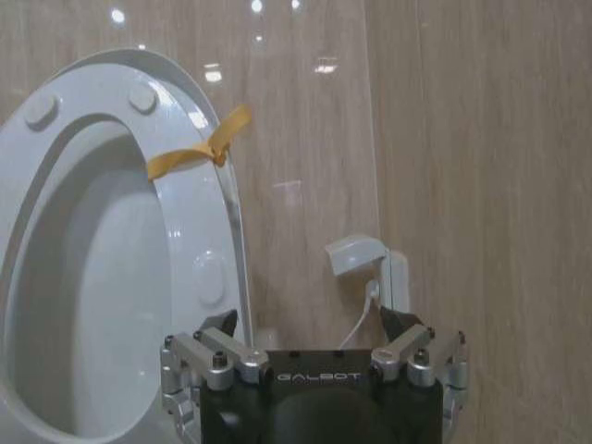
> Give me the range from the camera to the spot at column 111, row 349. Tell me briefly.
Around 16.5 inches.
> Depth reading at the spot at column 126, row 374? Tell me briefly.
Depth: 16.3 inches.
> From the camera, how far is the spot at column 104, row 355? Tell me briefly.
16.4 inches.
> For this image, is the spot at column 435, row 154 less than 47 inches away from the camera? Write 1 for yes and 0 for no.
1
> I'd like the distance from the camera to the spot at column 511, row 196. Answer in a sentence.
The depth is 12.8 inches.
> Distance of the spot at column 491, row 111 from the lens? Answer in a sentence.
The camera is 13.6 inches from the spot at column 491, row 111.
